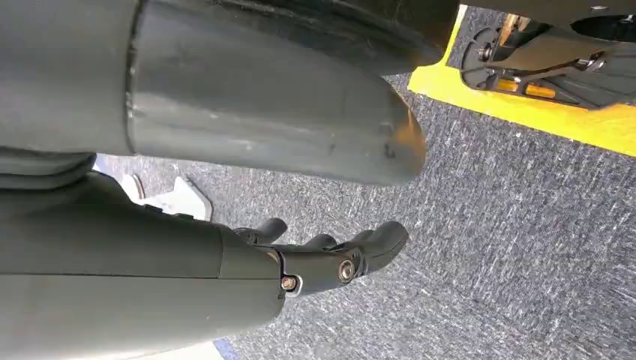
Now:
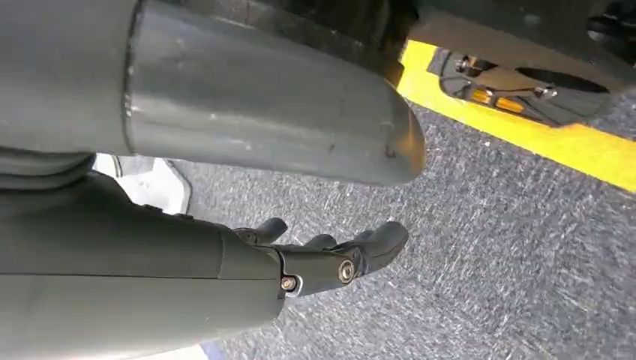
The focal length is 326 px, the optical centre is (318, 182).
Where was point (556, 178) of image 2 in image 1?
[601, 164]
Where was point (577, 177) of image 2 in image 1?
[625, 162]
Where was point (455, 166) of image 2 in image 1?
[485, 162]
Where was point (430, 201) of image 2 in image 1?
[461, 200]
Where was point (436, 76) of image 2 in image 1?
[457, 70]
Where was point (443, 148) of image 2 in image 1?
[470, 143]
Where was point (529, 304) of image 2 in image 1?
[582, 306]
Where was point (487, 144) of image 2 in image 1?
[518, 135]
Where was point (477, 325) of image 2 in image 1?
[524, 332]
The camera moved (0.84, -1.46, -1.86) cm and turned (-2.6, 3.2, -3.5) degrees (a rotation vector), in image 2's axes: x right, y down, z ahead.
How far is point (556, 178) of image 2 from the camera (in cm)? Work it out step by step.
Match in image 1: (601, 164)
Lens distortion: small
Corrected for the turn = (601, 164) rotated by (2.6, -3.2, 3.5) degrees = (572, 166)
Parallax in x = 572 - 556 = 16 px
Pixels from centre = 572 - 318 = 254 px
Depth = (focal length × move right - pixels from centre × move ahead) / parallax = (326 × 0.84 - 254 × (-1.86)) / 16 = (273.84 - (-472.44)) / 16 = 746.28 / 16 = 46.6 cm
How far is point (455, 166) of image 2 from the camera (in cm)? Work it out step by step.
Match in image 1: (485, 162)
Lens distortion: small
Corrected for the turn = (485, 162) rotated by (2.6, -3.2, 3.5) degrees = (464, 157)
Parallax in x = 464 - 455 = 9 px, too small to triangulate
Estimated depth ≈ 55.1 cm
